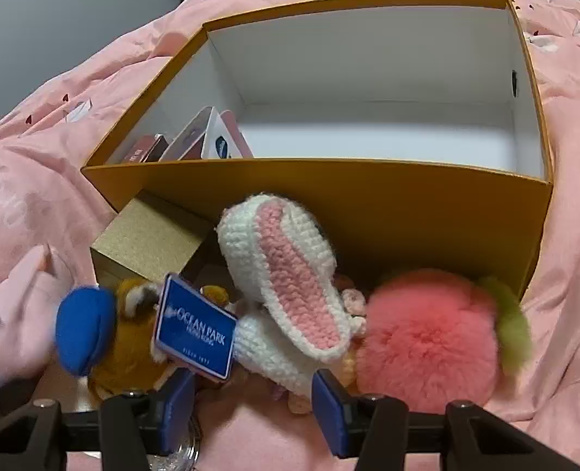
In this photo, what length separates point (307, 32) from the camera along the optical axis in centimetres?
35.4

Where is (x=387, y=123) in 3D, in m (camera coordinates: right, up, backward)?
(0.093, 0.106, -0.370)

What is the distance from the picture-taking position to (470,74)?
0.328 meters

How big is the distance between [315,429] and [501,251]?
14.2cm

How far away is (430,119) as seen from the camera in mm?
356

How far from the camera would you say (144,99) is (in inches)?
12.60

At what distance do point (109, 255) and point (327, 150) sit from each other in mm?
220

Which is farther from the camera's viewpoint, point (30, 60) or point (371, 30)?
point (30, 60)

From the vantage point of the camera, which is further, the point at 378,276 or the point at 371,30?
the point at 371,30

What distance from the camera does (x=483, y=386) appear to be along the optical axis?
180mm

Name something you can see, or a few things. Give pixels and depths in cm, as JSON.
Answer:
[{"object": "fluffy pink ball", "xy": [430, 344], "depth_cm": 18.6}, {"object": "round blue hat", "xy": [84, 327], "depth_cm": 16.6}, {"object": "blue card tag", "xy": [196, 333], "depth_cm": 18.3}, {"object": "small tan cardboard box", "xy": [147, 240], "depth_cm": 24.0}]

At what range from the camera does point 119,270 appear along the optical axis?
0.230 meters

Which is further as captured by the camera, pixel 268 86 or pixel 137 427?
pixel 268 86

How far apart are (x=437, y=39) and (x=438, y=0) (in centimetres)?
4.0

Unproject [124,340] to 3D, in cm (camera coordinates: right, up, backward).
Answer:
(-7.3, -4.6, -16.7)

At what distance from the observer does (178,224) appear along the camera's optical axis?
25.3 centimetres

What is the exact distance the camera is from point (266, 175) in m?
0.217

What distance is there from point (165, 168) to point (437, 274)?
0.171 metres
